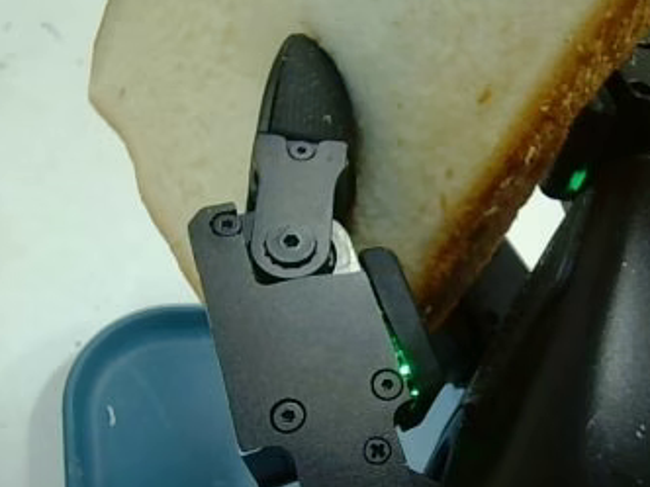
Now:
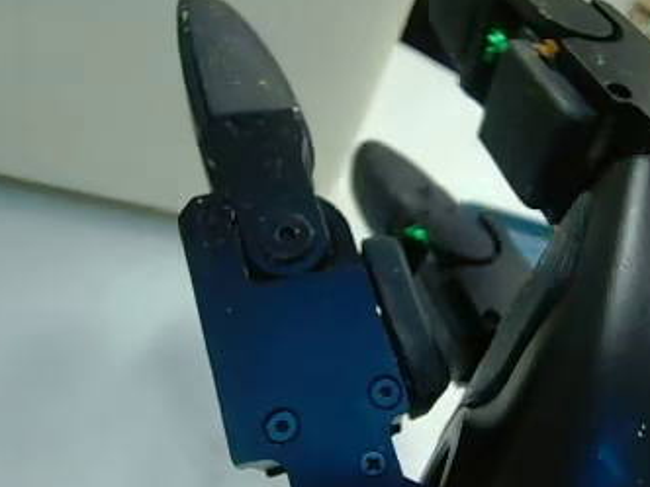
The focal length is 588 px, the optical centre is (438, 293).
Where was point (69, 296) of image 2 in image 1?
out of view
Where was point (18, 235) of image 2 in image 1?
out of view
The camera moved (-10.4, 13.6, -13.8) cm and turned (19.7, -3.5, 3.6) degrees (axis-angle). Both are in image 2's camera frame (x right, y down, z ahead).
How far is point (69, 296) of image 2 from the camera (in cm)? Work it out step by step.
Same point in image 1: out of view, so can't triangulate
Depth by eye ≈ 17.7 cm
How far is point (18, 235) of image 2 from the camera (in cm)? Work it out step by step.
Same point in image 1: out of view, so can't triangulate
Depth by eye ≈ 18.5 cm
